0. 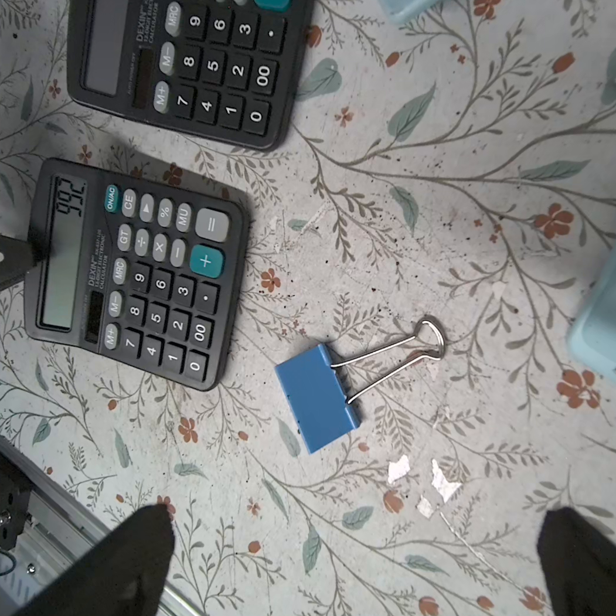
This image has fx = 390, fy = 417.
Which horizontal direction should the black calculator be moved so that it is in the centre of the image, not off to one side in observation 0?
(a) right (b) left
a
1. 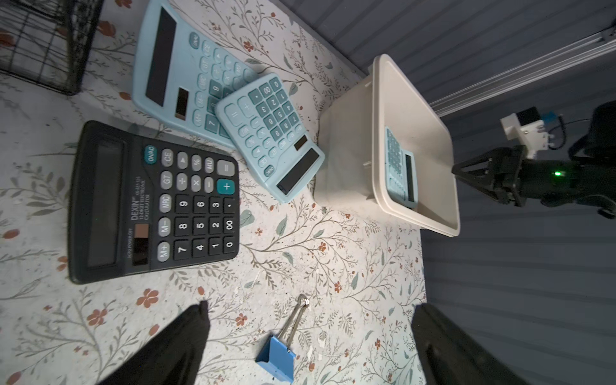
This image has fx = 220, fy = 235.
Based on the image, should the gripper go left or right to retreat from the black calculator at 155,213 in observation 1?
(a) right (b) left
a
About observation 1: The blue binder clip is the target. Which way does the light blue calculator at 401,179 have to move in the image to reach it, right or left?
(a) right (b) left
b
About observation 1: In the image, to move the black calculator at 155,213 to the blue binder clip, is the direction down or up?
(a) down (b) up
a
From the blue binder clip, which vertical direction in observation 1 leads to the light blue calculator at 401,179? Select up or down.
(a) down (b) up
b
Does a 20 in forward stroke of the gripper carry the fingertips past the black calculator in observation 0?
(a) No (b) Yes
b
